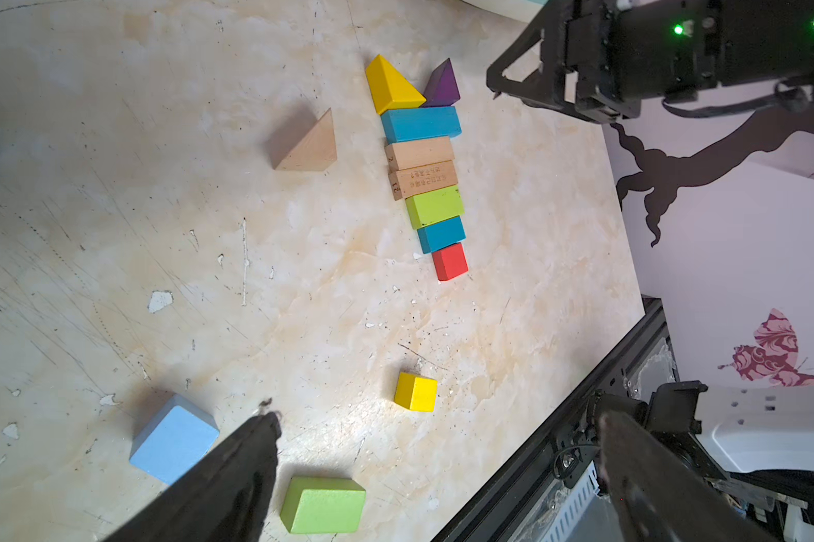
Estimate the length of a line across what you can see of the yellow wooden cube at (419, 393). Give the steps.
True size ≈ 3.4 cm
Opposite edges: (396, 389), (435, 396)
Size in the image = sqrt((435 - 396)^2 + (396 - 389)^2) = 40 px
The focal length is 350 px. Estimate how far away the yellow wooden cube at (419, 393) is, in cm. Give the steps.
Depth = focal length * true size / size in the image = 350 * 3.4 / 40 = 29.8 cm
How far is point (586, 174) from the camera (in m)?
0.574
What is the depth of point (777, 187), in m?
0.535
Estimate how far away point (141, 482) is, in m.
0.200
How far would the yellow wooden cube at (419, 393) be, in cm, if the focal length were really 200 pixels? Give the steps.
Depth = focal length * true size / size in the image = 200 * 3.4 / 40 = 17.0 cm
